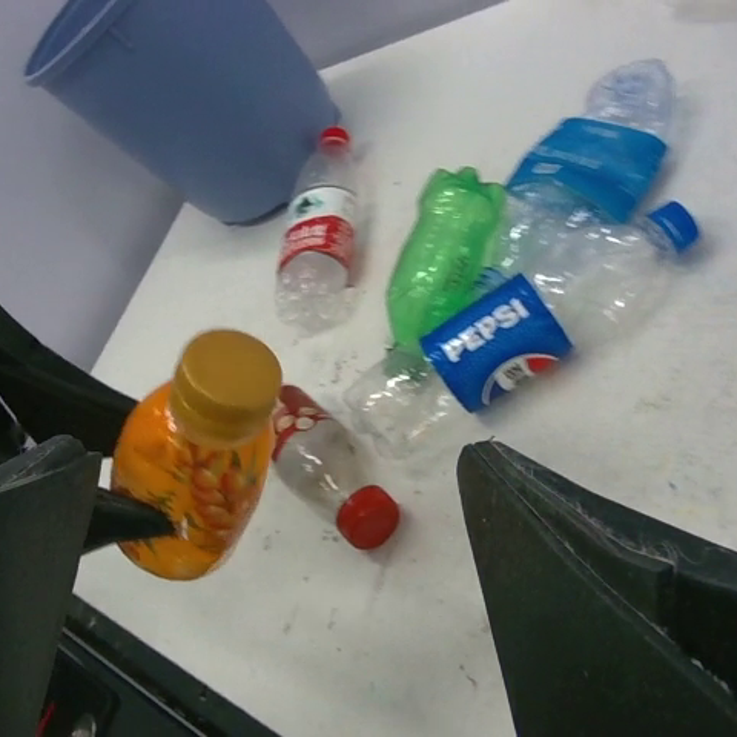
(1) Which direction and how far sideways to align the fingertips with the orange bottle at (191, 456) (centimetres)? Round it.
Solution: My estimate is 3 cm left.
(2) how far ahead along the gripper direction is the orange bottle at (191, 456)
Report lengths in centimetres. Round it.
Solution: The orange bottle at (191, 456) is 6 cm ahead.
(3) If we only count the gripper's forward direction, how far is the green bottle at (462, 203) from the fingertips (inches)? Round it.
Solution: Something like 12 in.
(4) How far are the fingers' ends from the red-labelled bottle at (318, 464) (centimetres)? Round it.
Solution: 31 cm, roughly.
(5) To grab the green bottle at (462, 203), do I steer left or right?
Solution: Easy: right.
